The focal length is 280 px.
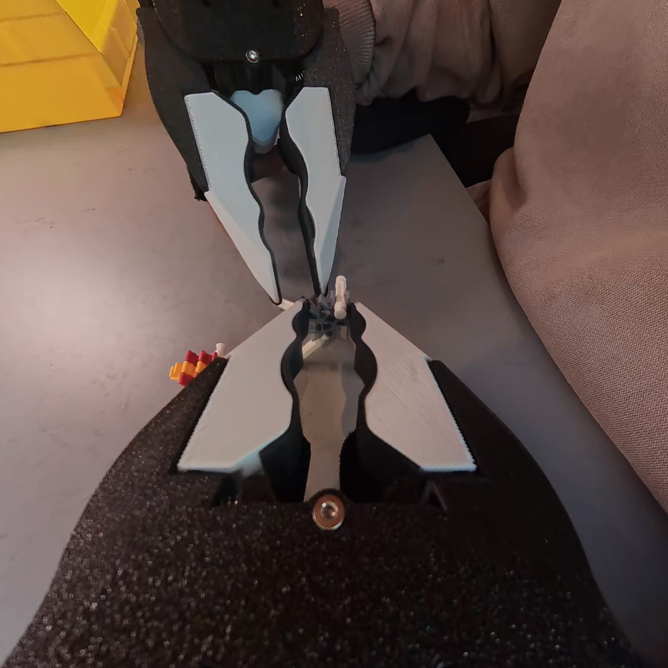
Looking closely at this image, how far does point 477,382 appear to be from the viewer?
0.540 feet

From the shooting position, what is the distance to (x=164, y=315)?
0.627 feet

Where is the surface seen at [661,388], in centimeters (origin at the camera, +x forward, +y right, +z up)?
(12.2, 14.3, -2.4)

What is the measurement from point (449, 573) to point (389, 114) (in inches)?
12.45

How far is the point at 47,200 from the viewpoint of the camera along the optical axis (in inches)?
9.66

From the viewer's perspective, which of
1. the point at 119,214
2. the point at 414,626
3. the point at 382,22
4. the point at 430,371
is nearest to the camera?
the point at 414,626

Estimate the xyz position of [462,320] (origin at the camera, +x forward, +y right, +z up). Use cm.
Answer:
(18.2, 8.3, 0.8)

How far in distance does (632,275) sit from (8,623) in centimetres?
32.2

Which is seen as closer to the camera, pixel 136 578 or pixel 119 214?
pixel 136 578

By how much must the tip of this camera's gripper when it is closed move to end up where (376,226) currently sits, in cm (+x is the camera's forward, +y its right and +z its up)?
(6.8, 3.4, 7.0)

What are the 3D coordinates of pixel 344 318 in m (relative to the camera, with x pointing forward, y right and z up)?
(0.142, 0.005, 0.008)

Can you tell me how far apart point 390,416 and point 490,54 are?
1.105ft

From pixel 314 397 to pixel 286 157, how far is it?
136 millimetres

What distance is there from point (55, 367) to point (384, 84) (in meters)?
0.323

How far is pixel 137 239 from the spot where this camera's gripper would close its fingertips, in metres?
0.180

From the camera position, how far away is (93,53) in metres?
0.248

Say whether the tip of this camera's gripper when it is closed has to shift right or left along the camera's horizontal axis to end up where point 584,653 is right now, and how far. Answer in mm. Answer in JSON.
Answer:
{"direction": "right", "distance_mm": 34}

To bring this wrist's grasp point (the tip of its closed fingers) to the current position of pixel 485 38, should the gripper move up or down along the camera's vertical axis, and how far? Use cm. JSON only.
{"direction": "up", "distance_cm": 23.1}

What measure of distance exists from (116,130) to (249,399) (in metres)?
0.368

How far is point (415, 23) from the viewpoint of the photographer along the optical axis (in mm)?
208

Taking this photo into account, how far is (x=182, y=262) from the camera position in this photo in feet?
0.691

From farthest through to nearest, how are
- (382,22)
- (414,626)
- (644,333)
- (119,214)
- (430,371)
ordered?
1. (119,214)
2. (382,22)
3. (644,333)
4. (430,371)
5. (414,626)

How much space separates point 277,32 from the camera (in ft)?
0.422

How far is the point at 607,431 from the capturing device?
0.144m

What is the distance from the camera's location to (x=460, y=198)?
0.231 m

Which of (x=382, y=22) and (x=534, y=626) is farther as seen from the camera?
(x=382, y=22)

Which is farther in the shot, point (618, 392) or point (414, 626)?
point (618, 392)
